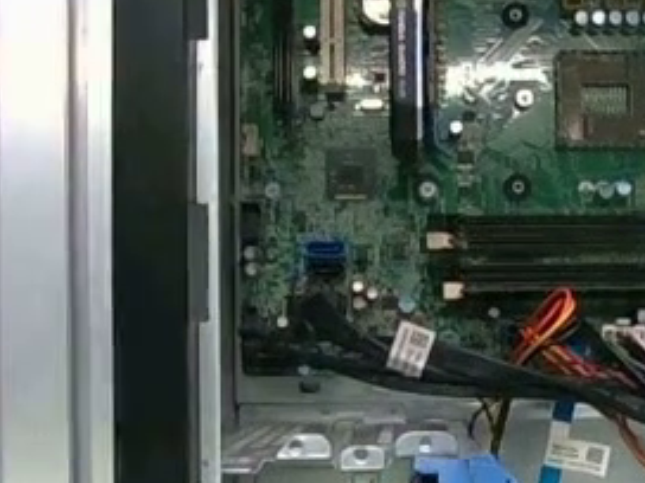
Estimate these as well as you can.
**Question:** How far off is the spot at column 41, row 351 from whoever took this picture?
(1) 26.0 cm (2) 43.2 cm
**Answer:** 2

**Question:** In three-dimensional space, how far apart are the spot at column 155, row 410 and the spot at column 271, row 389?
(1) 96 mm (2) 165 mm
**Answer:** 2

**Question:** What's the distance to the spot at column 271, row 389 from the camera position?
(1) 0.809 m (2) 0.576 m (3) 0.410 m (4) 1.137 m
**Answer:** 3

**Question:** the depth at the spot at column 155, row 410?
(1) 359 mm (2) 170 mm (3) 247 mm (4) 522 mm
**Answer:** 3

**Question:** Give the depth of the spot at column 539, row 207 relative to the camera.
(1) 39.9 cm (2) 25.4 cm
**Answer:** 1

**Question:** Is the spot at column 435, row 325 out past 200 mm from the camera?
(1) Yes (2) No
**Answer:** 1

